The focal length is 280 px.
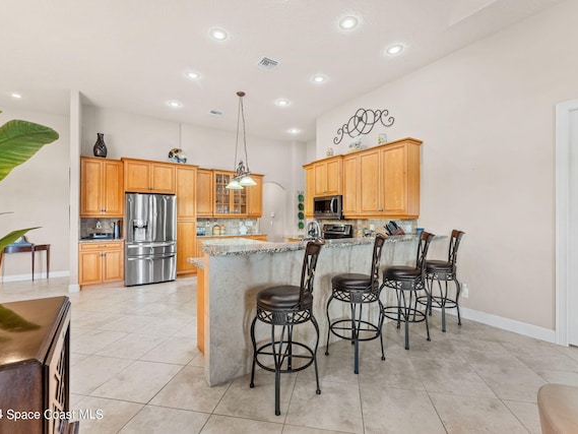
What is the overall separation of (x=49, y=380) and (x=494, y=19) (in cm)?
436

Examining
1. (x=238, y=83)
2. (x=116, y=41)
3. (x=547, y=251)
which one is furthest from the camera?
(x=238, y=83)

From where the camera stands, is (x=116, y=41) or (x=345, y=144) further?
(x=345, y=144)

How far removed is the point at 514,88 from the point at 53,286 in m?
7.50

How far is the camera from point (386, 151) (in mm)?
4074

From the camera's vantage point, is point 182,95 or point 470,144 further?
point 182,95

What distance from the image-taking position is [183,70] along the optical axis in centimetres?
399

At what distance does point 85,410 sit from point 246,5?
3.61 meters

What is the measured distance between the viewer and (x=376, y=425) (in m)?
1.67

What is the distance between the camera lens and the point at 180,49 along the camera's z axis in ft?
11.5

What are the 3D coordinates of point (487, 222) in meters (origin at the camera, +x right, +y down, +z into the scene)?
(2.30, 0.06, 3.23)

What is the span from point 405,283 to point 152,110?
5.39m

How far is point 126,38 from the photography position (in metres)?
3.29

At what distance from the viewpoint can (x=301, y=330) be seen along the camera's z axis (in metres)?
2.55

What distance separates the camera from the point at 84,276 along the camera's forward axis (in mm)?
4766

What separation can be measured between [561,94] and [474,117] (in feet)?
2.51

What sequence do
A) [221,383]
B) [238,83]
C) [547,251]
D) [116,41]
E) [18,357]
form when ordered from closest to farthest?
[18,357] < [221,383] < [547,251] < [116,41] < [238,83]

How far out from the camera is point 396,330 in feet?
10.1

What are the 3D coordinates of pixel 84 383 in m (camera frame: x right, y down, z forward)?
(-1.53, 1.25, 2.10)

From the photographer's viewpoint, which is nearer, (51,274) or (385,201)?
(385,201)

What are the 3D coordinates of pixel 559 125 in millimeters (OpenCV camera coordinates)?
(2639, -892, 2707)

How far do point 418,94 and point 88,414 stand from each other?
484 cm

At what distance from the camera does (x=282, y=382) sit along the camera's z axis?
6.90 ft
